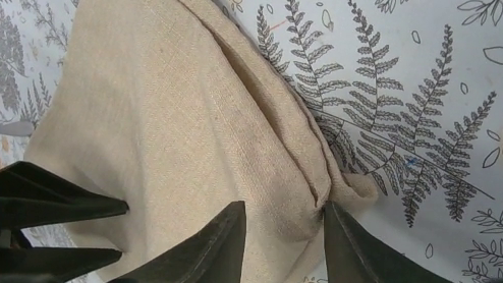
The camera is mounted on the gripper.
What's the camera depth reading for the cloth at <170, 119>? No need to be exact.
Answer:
approximately 22 cm
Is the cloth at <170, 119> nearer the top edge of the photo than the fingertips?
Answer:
yes
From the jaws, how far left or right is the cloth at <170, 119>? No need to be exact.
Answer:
left 6 cm
